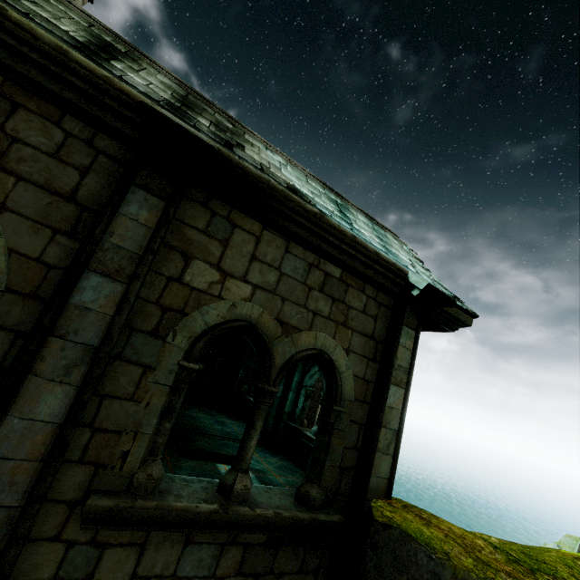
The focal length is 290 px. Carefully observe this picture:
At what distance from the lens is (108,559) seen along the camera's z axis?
8.20 ft

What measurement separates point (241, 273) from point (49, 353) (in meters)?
1.84

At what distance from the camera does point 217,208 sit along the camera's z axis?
3266mm

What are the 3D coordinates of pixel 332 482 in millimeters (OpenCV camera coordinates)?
(537, 2453, 3693)

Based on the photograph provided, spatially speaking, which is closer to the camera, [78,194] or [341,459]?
[78,194]

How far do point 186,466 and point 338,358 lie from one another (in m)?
4.40

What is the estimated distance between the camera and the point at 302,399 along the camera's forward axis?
9383 mm

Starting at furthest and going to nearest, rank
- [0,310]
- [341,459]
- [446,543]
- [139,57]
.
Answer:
[139,57], [341,459], [446,543], [0,310]

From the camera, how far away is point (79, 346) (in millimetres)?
2416

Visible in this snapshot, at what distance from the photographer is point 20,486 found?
2.16 meters

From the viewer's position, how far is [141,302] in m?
2.80

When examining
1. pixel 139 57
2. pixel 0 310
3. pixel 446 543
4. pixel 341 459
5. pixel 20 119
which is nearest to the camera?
pixel 0 310

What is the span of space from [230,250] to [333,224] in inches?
54.1

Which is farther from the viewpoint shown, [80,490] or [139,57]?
[139,57]

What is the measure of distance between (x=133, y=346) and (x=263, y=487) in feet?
8.02

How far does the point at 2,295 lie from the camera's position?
2.31 meters

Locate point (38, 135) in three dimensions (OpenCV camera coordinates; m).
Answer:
(-2.19, -1.34, 2.52)

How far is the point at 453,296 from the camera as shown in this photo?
604cm

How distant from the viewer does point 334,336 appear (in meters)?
3.94

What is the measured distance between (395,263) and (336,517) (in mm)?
3381

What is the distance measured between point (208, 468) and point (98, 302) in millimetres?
5281

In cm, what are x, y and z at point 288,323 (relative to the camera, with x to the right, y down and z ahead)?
(-2, 41, 360)

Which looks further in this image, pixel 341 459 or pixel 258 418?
pixel 341 459
